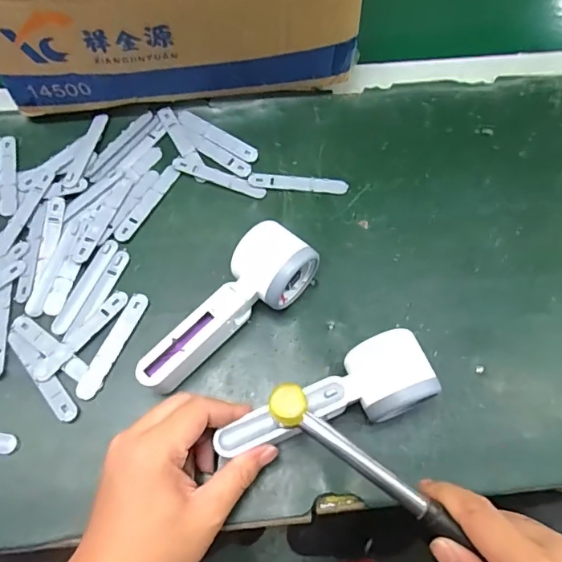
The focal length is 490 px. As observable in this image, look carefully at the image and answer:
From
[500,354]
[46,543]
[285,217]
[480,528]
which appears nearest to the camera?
[480,528]

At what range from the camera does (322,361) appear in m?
0.406

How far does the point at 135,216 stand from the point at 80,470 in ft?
0.728

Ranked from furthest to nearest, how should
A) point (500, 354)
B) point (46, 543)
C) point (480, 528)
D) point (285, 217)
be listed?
point (285, 217), point (500, 354), point (46, 543), point (480, 528)

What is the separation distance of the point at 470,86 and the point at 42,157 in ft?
1.471

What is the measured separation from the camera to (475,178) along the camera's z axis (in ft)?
1.586

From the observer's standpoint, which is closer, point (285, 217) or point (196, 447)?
point (196, 447)

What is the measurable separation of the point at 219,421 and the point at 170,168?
10.34 inches

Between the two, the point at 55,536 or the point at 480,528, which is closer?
the point at 480,528

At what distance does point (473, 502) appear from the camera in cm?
28.0

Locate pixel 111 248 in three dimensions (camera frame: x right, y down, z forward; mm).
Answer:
(-153, -29, 442)

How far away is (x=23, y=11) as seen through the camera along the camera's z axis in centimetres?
38.2

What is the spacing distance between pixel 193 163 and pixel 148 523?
323 mm

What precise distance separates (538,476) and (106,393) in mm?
340

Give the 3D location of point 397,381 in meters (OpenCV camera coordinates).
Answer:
(0.086, 0.074, 0.361)

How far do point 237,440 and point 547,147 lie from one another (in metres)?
0.422

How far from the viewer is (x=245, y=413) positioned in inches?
13.67

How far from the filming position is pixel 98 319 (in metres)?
0.415

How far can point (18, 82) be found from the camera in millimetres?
453

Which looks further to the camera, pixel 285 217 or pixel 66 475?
pixel 285 217

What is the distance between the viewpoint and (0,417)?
383 millimetres

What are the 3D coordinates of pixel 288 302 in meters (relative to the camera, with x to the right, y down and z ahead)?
(0.007, 0.018, 0.420)

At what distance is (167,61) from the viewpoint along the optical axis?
43.6 centimetres
